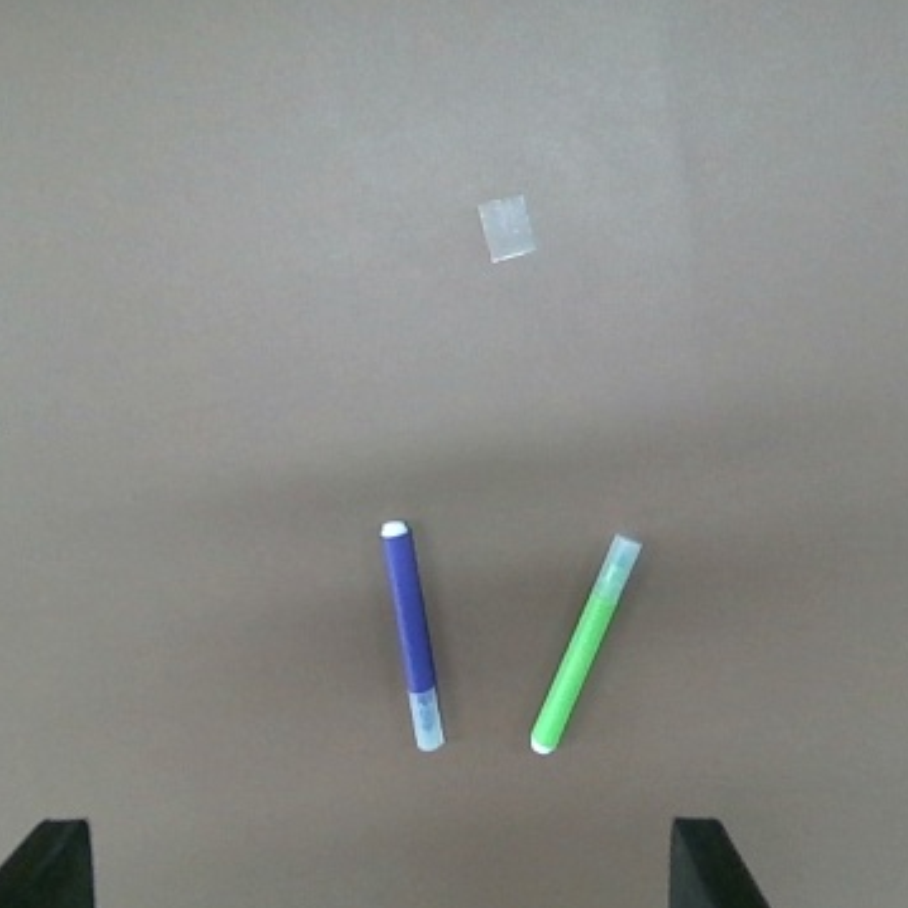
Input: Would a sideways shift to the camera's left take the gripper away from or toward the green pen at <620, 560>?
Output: away from
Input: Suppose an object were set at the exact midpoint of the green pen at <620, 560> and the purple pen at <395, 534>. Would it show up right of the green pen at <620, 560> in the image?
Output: no
